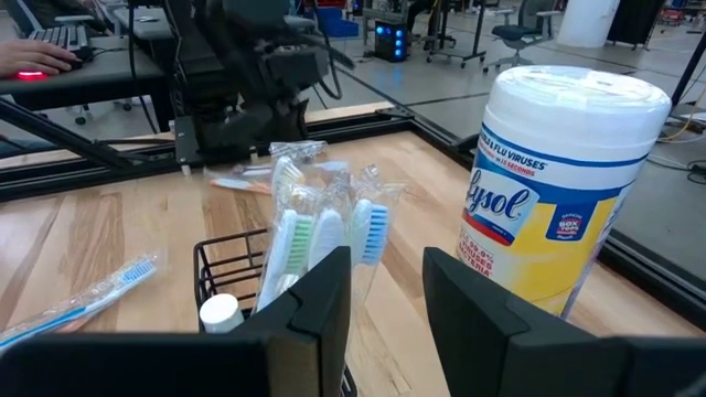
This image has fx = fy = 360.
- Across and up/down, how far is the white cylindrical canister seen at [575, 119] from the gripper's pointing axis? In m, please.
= 0.117 to the right, 0.027 up
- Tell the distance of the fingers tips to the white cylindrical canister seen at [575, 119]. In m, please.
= 0.165
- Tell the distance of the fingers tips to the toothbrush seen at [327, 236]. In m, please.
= 0.043
